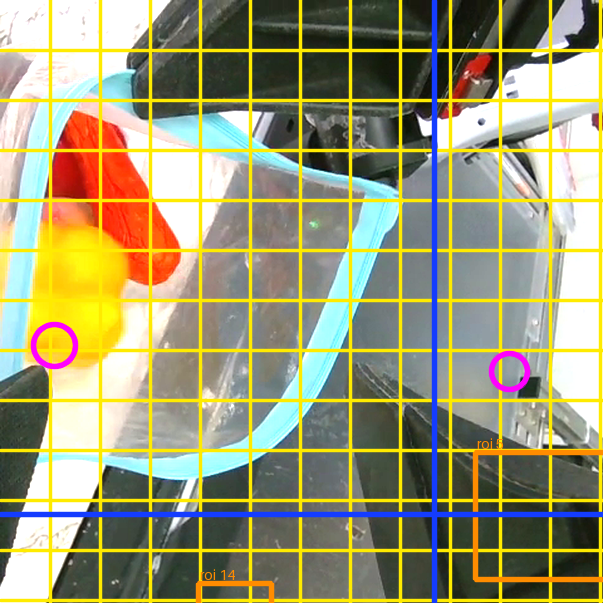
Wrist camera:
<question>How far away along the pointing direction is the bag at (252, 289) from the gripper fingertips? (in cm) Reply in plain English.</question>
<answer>Counting only the direction the gripper points, the bag at (252, 289) is ahead of the jaw tips by 23.4 cm.</answer>
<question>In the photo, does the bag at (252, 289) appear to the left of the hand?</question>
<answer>No</answer>
